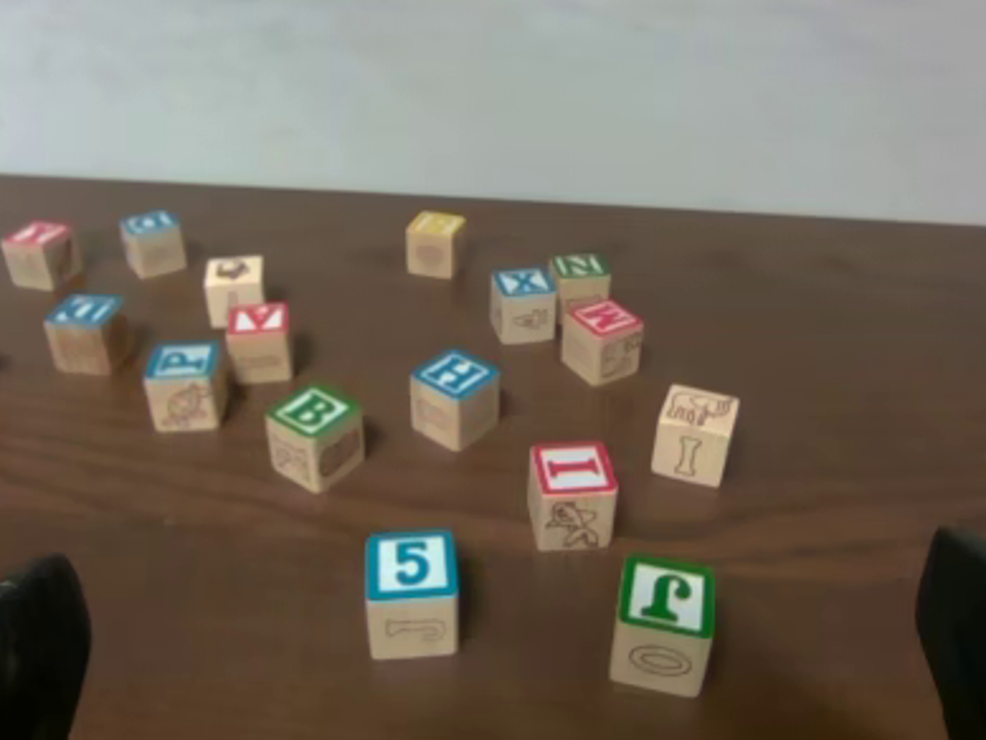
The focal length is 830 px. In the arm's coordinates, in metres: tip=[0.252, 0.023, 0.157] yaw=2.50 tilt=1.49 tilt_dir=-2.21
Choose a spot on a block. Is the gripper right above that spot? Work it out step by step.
Block: at (409, 581)
Going straight down, the gripper lands: below the image
Gap right in the image ≈ -0.025 m
Gap up in the image ≈ 0.127 m
Image right, in the arm's axes = (cos(yaw), sin(yaw)) = (cos(2.50), sin(2.50)) = (-0.801, 0.598)
Image up, in the arm's axes = (-sin(yaw), cos(yaw)) = (-0.598, -0.801)
Move = gap right × image right + gap up × image up = -0.025 × (-0.801, 0.598) + 0.127 × (-0.598, -0.801) = (-0.056, -0.117) m
Goal = tip + move = (0.252, 0.023) + (-0.056, -0.117) = (0.196, -0.094) m
Distance to move = √((-0.056)² + (-0.117)²) = 0.130 m
Lined up (within 0.02 m)? 0.130 ≥ 0.02, so no
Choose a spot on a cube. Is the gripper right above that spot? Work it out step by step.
Cube: at (454, 383)
Going straight down, the gripper lands: below the image
Gap right in the image ≈ -0.015 m
Gap up in the image ≈ 0.239 m
Image right, in the arm's axes = (cos(yaw), sin(yaw)) = (cos(2.50), sin(2.50)) = (-0.801, 0.598)
Image up, in the arm's axes = (-sin(yaw), cos(yaw)) = (-0.598, -0.801)
Move = gap right × image right + gap up × image up = -0.015 × (-0.801, 0.598) + 0.239 × (-0.598, -0.801) = (-0.131, -0.200) m
Goal = tip + move = (0.252, 0.023) + (-0.131, -0.200) = (0.121, -0.177) m
Distance to move = √((-0.131)² + (-0.200)²) = 0.239 m
Lined up (within 0.02 m)? 0.239 ≥ 0.02, so no
